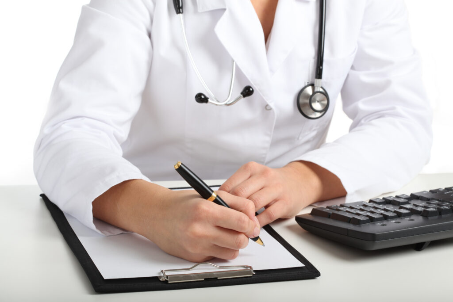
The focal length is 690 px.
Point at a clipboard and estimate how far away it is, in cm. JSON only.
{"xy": [183, 284], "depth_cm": 64.4}
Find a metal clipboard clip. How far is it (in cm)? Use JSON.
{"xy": [207, 275], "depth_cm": 65.9}
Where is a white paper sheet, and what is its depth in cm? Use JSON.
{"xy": [155, 259], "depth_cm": 70.0}
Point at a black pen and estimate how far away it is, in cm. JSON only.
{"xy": [204, 189], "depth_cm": 71.6}
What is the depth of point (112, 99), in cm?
94.5
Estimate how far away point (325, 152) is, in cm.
96.1
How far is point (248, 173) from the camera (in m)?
0.84
